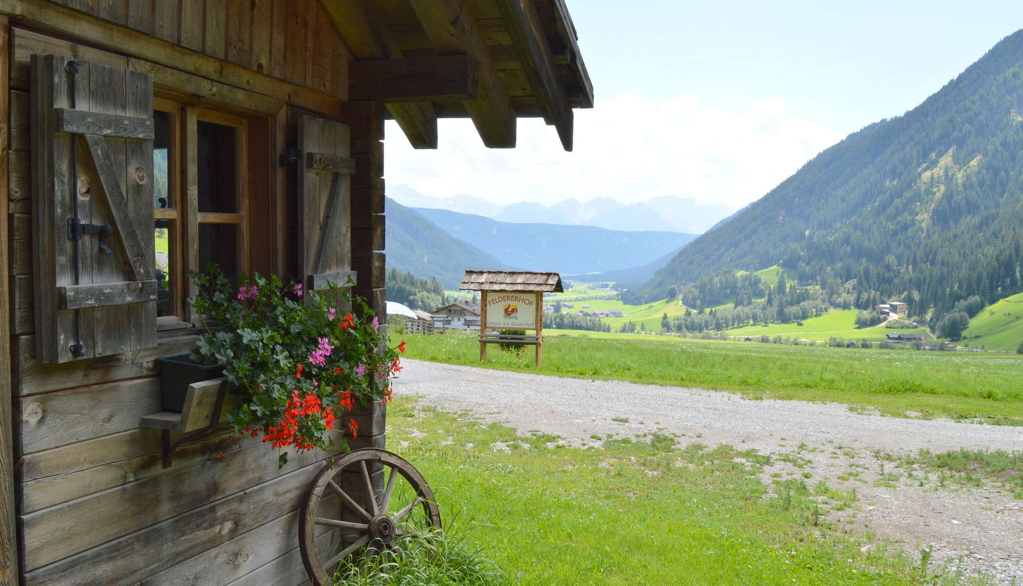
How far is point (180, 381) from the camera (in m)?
3.44
